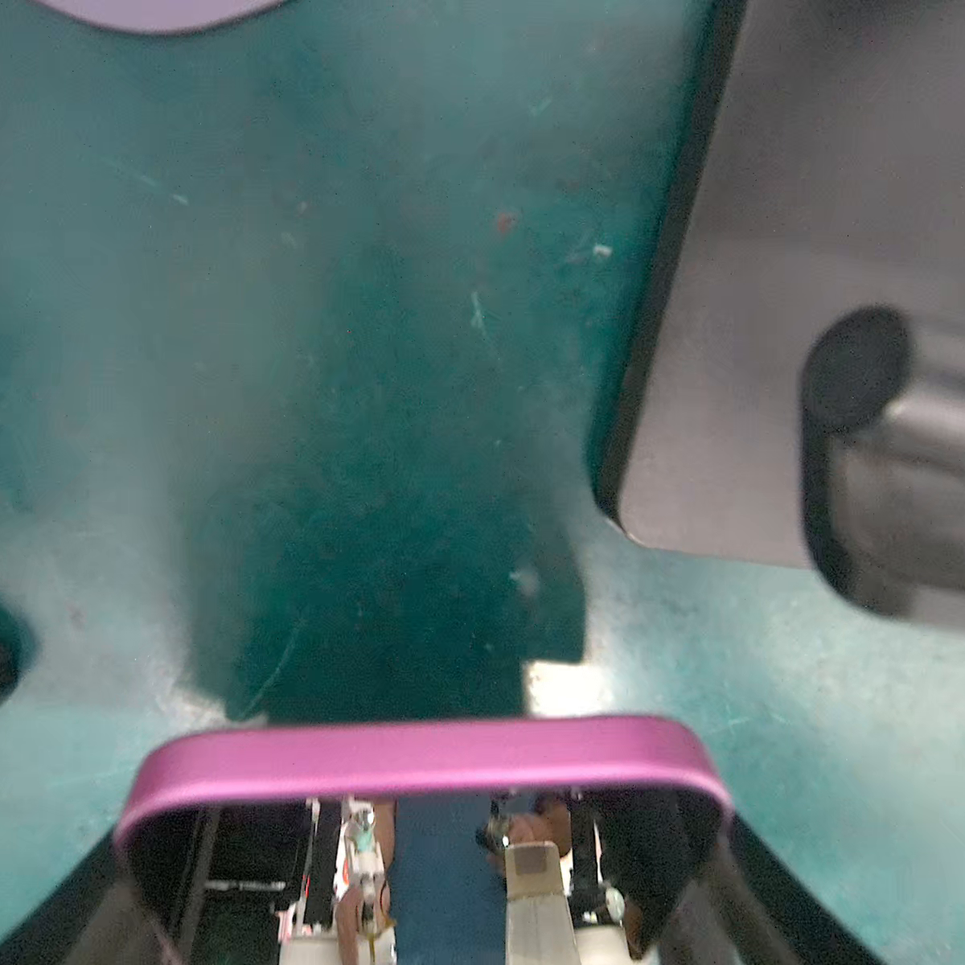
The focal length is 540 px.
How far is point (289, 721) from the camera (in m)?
0.107
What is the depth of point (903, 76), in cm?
7.9
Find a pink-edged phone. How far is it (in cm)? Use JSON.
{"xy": [561, 889], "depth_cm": 7.6}
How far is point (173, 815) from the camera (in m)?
0.067
